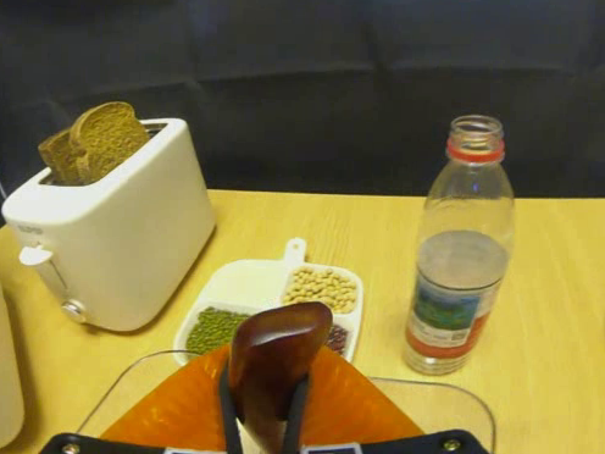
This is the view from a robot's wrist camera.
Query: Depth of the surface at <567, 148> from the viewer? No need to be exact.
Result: 501 mm
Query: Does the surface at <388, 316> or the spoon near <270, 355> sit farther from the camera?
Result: the surface at <388, 316>
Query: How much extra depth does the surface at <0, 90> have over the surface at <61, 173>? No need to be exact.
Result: 264 mm
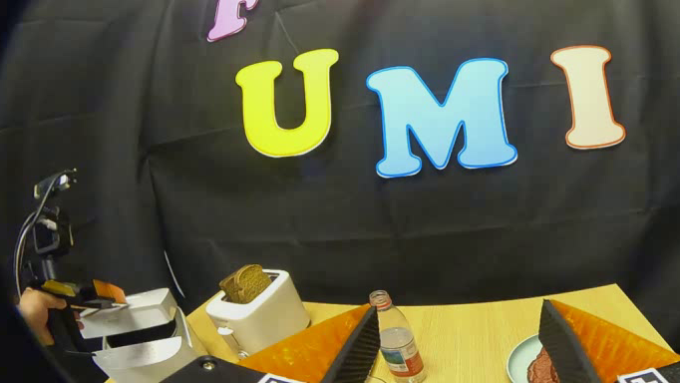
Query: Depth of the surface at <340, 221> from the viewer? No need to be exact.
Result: 862 mm
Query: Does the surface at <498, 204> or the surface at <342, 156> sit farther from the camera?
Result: the surface at <342, 156>
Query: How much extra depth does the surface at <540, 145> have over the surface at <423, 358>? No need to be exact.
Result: 106 mm
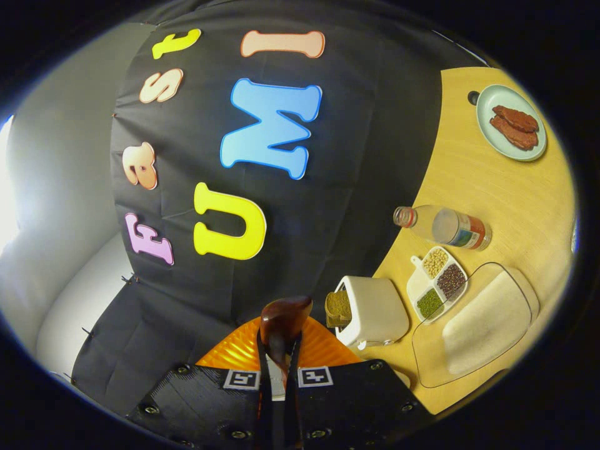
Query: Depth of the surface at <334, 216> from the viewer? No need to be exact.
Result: 668 mm
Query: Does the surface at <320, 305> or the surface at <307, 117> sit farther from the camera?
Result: the surface at <320, 305>
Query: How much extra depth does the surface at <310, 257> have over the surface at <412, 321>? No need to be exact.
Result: 350 mm
